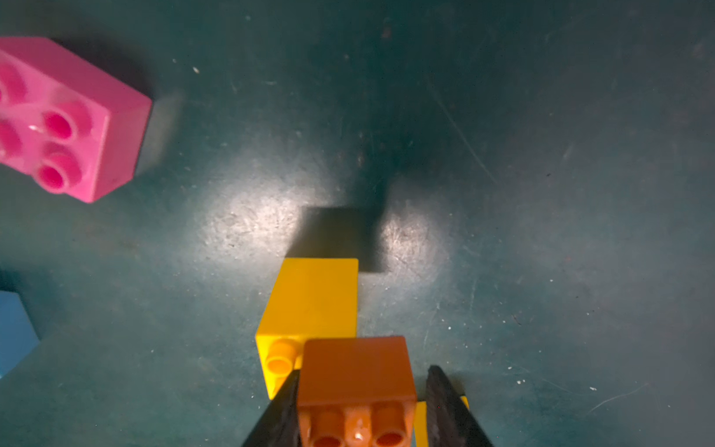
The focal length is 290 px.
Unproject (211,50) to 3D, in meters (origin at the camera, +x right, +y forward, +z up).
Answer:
(-0.045, 0.090, 0.050)

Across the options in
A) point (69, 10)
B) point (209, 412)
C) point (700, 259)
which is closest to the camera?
point (69, 10)

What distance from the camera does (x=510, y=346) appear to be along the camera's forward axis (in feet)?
0.496

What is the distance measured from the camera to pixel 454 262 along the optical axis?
127mm

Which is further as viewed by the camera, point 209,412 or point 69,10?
point 209,412

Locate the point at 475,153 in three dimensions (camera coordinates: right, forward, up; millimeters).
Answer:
(42, 105, 23)

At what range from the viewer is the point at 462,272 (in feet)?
0.425

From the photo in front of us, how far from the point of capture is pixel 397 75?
0.093m

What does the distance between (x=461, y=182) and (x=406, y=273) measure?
0.142 feet

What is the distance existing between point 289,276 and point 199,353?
83mm

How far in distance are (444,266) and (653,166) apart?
3.22 inches

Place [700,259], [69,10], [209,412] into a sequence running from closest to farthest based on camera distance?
[69,10]
[700,259]
[209,412]

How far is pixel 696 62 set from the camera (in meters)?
0.091

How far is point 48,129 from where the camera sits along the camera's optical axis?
3.06 inches

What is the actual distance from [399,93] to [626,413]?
225mm

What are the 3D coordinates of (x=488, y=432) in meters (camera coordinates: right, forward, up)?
(0.083, 0.189, -0.124)

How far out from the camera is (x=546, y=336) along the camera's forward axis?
14.8 centimetres

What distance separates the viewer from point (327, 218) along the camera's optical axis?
0.117 m

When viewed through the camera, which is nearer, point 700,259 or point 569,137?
point 569,137

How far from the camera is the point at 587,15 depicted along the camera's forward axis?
85 millimetres

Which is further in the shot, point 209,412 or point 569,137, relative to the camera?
point 209,412

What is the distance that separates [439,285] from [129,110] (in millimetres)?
127

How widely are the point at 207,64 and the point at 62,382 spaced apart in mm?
192
